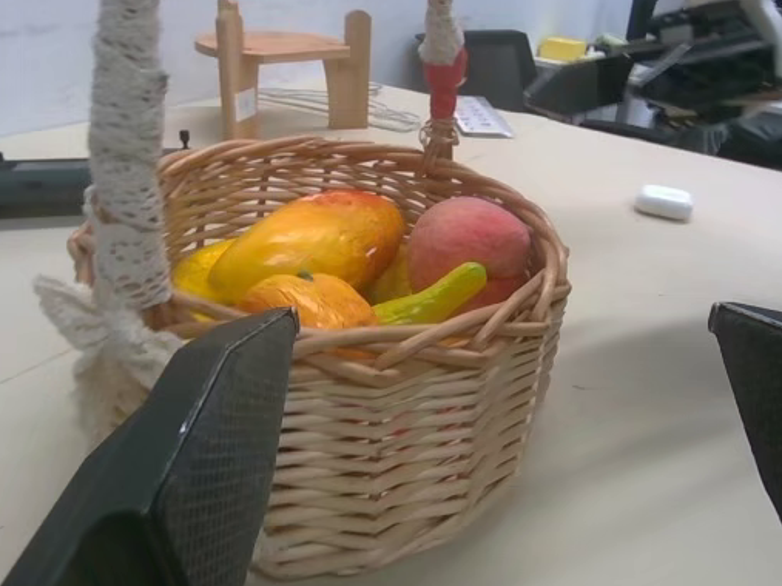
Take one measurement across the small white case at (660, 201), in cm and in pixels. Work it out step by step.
Physical size ≈ 5.0 cm
Opposite edges: (638, 196), (692, 208)
Apparent size = √((692 − 638)² + (208 − 196)²) = 55 px
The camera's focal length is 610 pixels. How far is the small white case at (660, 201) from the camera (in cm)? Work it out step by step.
Depth = focal length × physical size ÷ apparent size = 610 × 5.0 ÷ 55 = 55.5 cm
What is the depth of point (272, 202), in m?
0.346
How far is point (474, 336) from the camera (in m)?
0.197
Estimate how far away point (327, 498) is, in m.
0.204
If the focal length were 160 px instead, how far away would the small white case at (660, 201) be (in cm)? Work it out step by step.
Depth = focal length × physical size ÷ apparent size = 160 × 5.0 ÷ 55 = 14.5 cm
